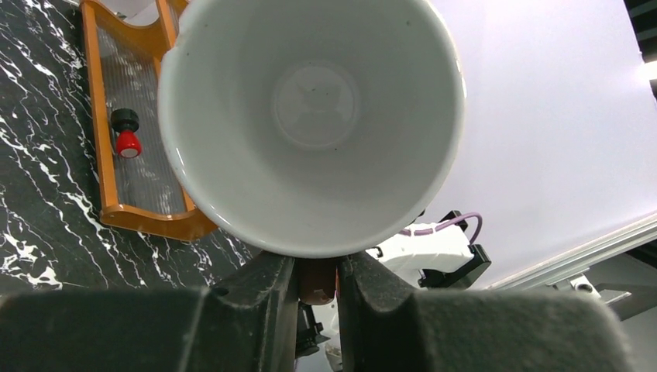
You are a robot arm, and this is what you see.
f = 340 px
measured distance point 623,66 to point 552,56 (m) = 0.14
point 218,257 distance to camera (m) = 0.67
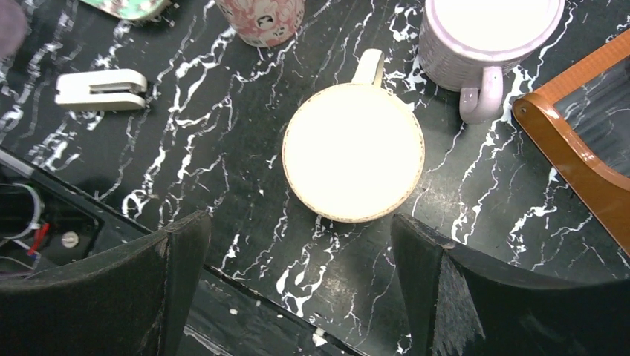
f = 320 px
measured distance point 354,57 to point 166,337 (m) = 0.32
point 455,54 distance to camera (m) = 0.26
